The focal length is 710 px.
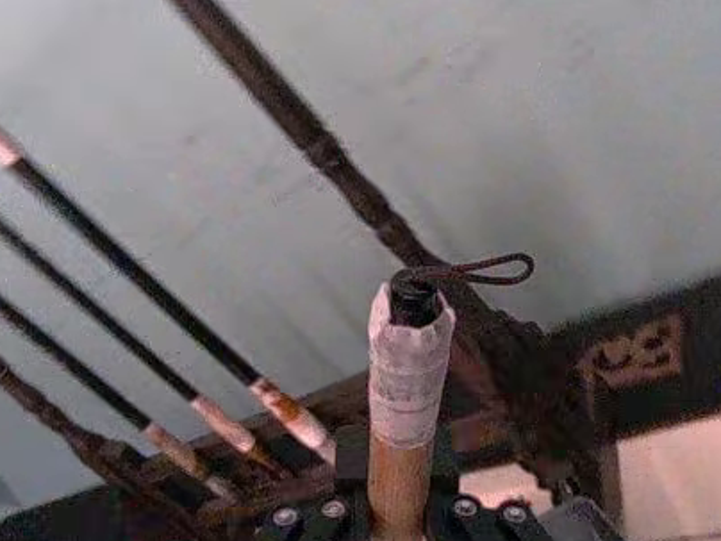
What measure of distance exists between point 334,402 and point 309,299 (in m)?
0.15

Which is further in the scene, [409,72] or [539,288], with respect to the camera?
[539,288]

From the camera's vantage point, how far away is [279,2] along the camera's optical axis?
0.33m

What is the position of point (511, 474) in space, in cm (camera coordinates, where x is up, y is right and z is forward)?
(-10.4, 7.7, 36.6)

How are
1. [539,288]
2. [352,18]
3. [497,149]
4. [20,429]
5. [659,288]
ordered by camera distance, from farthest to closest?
[20,429] > [539,288] > [659,288] > [497,149] > [352,18]

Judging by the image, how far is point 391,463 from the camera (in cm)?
14.7

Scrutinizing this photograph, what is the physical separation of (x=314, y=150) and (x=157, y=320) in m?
0.33

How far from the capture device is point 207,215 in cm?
44.4

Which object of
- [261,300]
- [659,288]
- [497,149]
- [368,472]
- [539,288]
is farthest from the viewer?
[261,300]

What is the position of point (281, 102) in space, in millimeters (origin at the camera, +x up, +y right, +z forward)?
(57, -27, 234)

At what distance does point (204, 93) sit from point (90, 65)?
69 millimetres

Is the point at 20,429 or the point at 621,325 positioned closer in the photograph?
the point at 621,325

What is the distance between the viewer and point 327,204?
413 millimetres

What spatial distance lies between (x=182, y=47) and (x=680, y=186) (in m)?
0.27

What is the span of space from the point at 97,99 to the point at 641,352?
0.33 meters

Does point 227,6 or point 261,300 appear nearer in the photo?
point 227,6

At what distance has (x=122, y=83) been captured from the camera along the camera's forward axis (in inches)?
15.40

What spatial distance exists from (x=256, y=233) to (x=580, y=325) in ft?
0.67

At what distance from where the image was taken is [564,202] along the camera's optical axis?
369 mm

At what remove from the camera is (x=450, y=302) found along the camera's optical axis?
269 millimetres

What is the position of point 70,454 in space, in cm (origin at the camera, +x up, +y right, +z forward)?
(-18.7, -29.5, 72.7)

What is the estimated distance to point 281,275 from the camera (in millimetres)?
464

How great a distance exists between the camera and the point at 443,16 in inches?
12.50
